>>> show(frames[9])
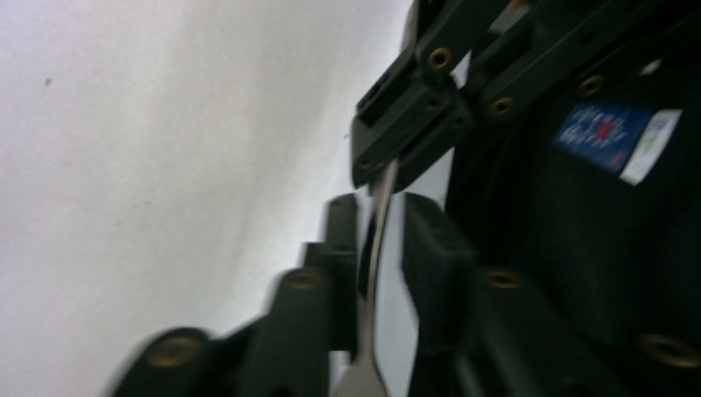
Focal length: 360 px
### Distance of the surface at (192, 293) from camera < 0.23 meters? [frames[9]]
Yes

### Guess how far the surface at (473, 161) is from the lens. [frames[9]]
0.229 meters

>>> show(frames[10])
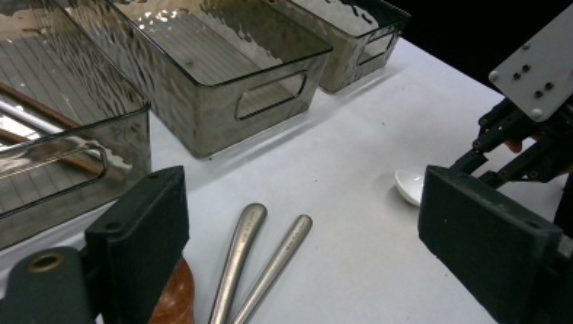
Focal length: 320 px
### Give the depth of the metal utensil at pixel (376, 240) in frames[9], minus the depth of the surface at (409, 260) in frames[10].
-0.158 meters

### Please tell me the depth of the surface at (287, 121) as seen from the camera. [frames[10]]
0.335 meters

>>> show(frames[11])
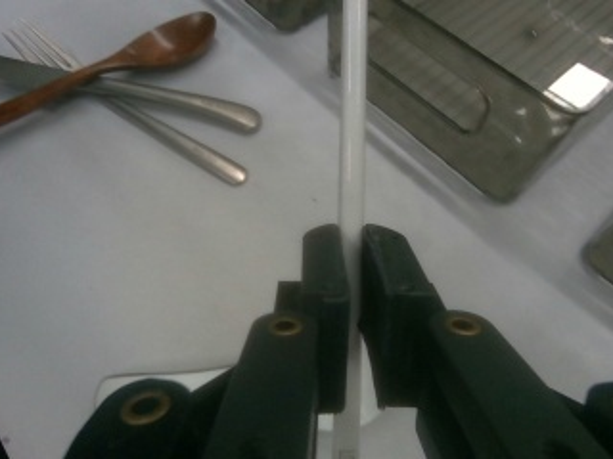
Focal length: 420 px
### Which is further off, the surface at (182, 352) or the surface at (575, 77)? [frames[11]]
The surface at (575, 77)

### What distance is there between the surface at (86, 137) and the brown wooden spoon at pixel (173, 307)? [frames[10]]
0.107 meters

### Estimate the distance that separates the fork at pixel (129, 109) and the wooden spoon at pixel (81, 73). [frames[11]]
0.038 meters

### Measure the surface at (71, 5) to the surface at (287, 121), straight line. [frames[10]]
0.266 meters

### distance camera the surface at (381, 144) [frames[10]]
0.349 meters

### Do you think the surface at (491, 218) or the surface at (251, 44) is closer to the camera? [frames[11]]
The surface at (491, 218)

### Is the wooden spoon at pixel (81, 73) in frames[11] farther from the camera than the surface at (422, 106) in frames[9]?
Yes

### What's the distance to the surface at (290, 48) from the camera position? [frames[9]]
0.180 meters

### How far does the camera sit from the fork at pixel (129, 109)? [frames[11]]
0.268 meters

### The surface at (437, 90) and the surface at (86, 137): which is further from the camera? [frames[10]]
The surface at (437, 90)

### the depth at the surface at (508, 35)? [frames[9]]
0.103 meters

